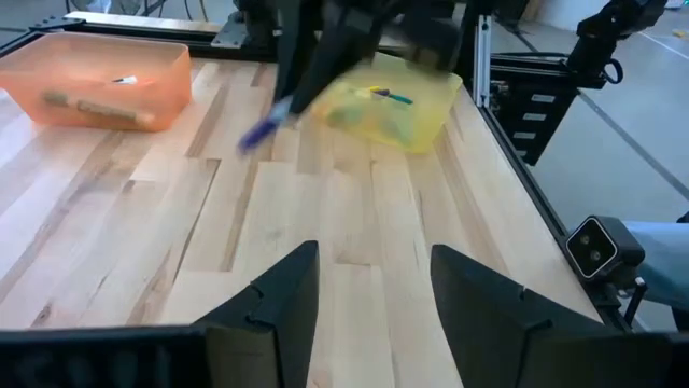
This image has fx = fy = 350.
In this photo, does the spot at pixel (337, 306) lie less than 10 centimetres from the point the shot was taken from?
No
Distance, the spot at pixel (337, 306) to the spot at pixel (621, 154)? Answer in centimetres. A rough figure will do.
268
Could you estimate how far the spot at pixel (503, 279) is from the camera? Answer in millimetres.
81
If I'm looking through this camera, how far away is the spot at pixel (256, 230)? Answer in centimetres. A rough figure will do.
33
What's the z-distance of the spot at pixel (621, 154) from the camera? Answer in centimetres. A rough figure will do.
224
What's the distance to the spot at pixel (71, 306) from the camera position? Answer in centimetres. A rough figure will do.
26
